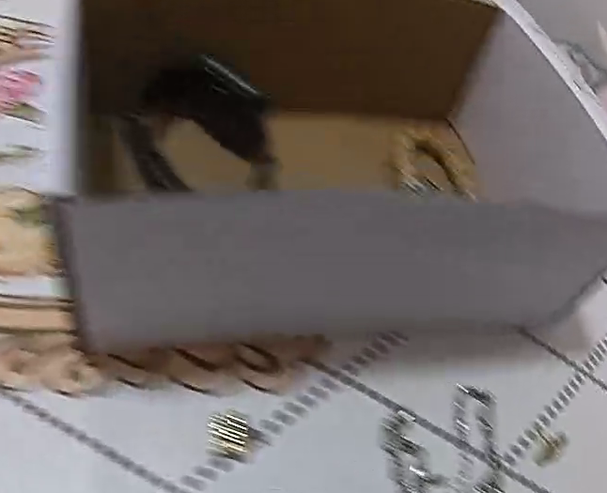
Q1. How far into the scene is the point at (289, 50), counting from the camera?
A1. 228 millimeters.

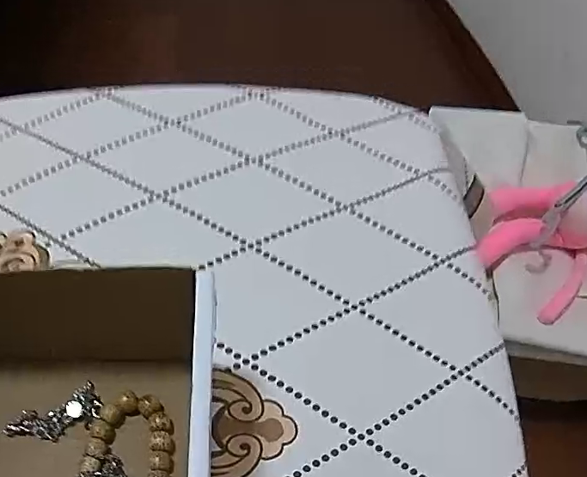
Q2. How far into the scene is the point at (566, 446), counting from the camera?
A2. 685 millimeters.

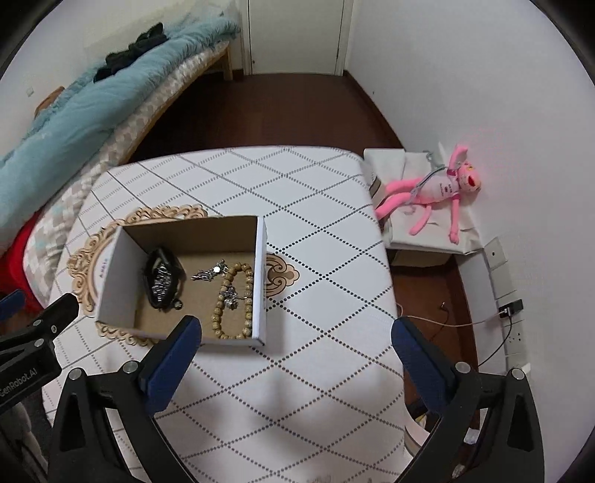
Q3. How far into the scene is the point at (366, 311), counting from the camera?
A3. 250 millimeters.

